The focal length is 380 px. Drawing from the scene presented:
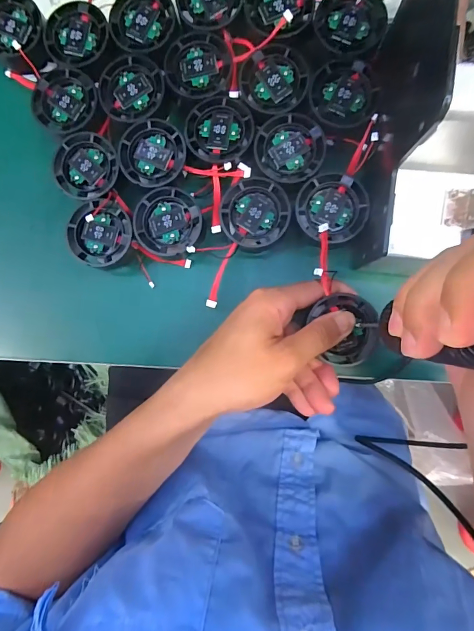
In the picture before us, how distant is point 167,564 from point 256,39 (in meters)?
0.37

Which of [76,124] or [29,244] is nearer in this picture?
[76,124]

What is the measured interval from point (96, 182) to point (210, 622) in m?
0.30

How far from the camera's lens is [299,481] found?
1.131 feet

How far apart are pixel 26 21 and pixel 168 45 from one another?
12.2cm

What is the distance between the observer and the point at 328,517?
318 millimetres

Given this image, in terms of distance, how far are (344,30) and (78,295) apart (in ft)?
1.03

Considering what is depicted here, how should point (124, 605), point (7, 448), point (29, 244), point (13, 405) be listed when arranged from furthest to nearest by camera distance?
point (13, 405)
point (7, 448)
point (29, 244)
point (124, 605)

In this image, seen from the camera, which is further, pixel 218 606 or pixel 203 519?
pixel 203 519

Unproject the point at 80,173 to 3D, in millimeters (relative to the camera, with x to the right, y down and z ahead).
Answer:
(-124, -113, 295)

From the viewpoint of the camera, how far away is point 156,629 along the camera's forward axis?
0.637 feet

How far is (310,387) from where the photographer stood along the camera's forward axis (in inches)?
11.53

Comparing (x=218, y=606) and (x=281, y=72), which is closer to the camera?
(x=218, y=606)

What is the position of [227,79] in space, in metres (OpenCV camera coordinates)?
(-0.008, -0.185, 0.294)

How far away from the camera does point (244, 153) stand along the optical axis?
0.29 metres

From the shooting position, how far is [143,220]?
29.4cm

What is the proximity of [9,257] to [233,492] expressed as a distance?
0.29 metres

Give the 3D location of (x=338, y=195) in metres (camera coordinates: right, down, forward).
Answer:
(0.075, -0.090, 0.286)

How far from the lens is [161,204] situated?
0.968 ft

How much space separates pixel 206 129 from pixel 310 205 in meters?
0.10

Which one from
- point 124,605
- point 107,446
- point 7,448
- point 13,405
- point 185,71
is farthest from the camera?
point 13,405

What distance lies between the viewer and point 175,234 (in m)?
0.29

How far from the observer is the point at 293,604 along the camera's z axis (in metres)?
0.23
